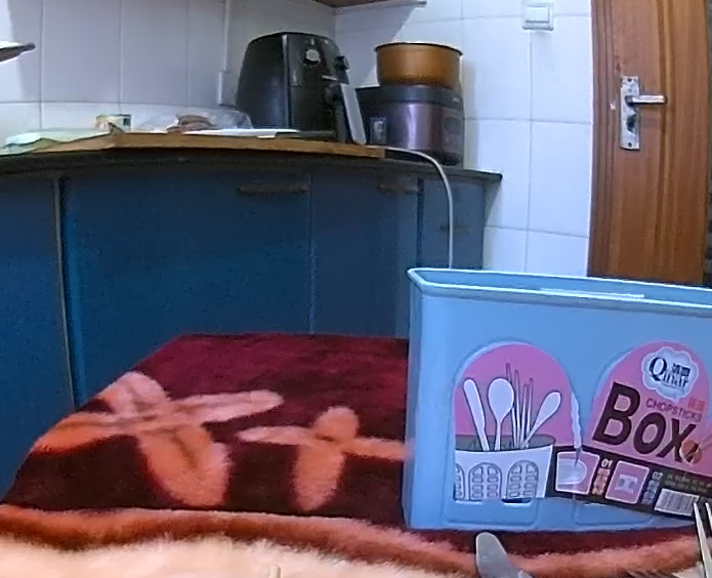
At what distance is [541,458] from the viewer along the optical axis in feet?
0.841

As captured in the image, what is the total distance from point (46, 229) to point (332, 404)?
44.5 centimetres

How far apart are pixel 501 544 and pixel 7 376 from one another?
60.0 cm

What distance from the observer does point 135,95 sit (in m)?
1.313

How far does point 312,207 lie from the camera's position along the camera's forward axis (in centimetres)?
106.8

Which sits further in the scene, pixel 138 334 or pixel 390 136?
pixel 390 136

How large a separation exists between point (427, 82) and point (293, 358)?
1.218 meters

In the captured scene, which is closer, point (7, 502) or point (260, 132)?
point (7, 502)

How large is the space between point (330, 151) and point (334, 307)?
0.293 m

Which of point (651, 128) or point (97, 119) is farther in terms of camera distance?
point (651, 128)

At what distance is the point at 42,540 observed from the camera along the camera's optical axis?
230 millimetres

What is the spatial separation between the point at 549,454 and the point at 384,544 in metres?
0.081

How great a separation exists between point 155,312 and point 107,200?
16.8 centimetres

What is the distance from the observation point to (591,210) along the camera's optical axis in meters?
1.528

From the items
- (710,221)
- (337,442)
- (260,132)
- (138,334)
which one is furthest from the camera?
(710,221)

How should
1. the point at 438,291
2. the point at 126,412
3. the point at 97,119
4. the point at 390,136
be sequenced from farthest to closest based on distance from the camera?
the point at 390,136
the point at 97,119
the point at 126,412
the point at 438,291

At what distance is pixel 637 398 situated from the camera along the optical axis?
0.252 metres

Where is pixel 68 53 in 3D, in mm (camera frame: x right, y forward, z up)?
(-576, 1159, 515)

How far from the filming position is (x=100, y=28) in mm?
1214

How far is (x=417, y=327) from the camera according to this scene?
0.273m

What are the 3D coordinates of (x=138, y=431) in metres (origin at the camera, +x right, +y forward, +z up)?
(-0.127, 0.348, -0.081)

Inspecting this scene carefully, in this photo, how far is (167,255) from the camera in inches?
32.12

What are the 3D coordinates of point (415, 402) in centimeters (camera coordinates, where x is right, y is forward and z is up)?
(2.6, 27.5, -4.9)
